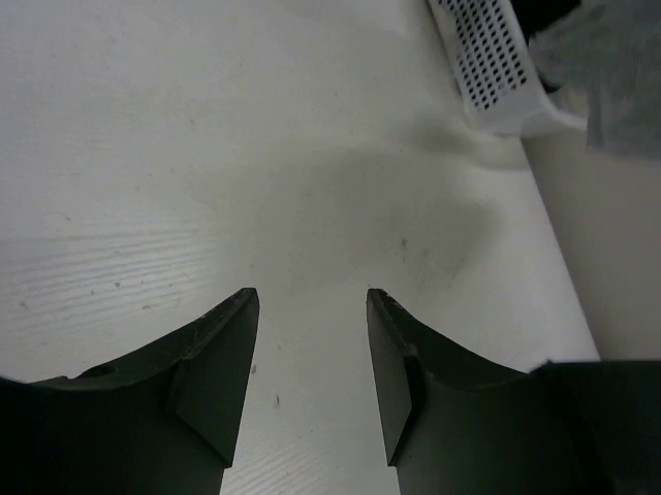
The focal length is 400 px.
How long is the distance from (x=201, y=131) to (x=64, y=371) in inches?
6.78

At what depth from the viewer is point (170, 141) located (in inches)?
10.39

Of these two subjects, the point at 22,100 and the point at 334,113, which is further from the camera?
the point at 334,113

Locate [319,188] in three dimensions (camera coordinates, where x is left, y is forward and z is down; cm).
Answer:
(0.3, 33.7, -5.4)

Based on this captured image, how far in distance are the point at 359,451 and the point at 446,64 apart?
0.498m

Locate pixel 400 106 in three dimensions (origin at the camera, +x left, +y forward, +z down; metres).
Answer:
(-0.086, 0.447, -0.163)

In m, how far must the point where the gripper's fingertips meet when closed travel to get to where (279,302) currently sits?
0.137

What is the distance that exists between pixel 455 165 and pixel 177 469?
18.90 inches

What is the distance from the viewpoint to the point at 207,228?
264mm

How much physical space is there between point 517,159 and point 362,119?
335 millimetres

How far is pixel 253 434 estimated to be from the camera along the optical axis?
24.7 centimetres

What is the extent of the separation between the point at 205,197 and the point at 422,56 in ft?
1.263

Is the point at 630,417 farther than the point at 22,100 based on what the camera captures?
No

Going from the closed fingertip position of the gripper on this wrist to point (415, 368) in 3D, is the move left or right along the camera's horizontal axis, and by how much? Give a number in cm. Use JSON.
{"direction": "right", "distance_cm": 2.2}

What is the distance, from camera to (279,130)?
1.071ft

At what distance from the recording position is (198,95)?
11.33 inches

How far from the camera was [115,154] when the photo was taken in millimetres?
240

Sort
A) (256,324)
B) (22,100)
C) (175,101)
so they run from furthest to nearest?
(175,101)
(22,100)
(256,324)

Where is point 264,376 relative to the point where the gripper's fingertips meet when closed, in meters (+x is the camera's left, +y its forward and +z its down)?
(0.033, 0.112, 0.064)

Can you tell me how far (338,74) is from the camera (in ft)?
1.293

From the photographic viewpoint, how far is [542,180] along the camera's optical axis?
26.37 inches

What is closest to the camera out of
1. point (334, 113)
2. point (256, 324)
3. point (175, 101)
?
point (256, 324)

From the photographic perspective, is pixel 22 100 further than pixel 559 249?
No

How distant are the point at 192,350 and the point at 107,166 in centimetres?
19.0

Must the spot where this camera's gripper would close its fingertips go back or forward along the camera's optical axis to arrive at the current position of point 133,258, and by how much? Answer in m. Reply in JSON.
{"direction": "forward", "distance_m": 0.081}

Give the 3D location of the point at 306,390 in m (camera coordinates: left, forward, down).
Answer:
(0.011, 0.278, 0.095)

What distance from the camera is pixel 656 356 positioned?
1.959 feet
